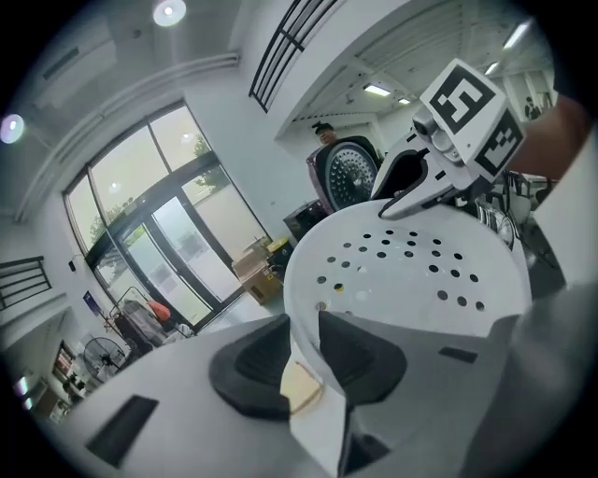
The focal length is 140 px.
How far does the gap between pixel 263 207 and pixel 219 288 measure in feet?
5.987

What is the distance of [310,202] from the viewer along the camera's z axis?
8.008 ft

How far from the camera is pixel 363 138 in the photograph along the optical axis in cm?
33.6

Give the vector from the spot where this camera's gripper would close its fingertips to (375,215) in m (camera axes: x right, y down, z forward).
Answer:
(0.097, -0.093, 0.079)

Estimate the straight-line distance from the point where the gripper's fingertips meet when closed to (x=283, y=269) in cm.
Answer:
249.0

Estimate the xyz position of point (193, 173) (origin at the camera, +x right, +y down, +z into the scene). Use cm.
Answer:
(-203.1, -130.5, 211.1)

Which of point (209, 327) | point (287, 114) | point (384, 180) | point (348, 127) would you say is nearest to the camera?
point (384, 180)

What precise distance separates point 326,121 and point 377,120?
3045 mm

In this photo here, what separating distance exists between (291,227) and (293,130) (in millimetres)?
2334

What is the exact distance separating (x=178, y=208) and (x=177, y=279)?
131.9 cm

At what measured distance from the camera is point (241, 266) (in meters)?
2.241

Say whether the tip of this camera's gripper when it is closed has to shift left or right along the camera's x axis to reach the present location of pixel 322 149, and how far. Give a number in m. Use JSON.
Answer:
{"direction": "right", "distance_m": 0.039}

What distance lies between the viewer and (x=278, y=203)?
274.9cm

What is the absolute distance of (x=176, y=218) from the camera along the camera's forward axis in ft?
6.740

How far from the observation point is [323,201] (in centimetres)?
32.5

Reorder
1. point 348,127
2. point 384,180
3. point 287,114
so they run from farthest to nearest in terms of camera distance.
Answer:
point 348,127, point 287,114, point 384,180

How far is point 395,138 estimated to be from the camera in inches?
166.74

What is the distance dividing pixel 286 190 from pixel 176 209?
2163 millimetres

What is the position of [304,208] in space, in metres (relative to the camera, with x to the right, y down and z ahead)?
(0.030, -0.539, 2.204)

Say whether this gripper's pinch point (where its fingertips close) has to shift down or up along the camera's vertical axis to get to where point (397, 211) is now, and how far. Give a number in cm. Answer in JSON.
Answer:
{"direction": "up", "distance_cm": 9.1}

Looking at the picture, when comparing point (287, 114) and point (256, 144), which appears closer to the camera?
point (287, 114)

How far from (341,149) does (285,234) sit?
101.66 inches

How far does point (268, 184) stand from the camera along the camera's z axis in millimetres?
2620

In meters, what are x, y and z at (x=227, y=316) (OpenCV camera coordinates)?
(-1.382, 1.364, 2.265)

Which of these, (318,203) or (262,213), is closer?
(318,203)

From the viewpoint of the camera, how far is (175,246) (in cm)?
206.7

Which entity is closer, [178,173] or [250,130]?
[178,173]
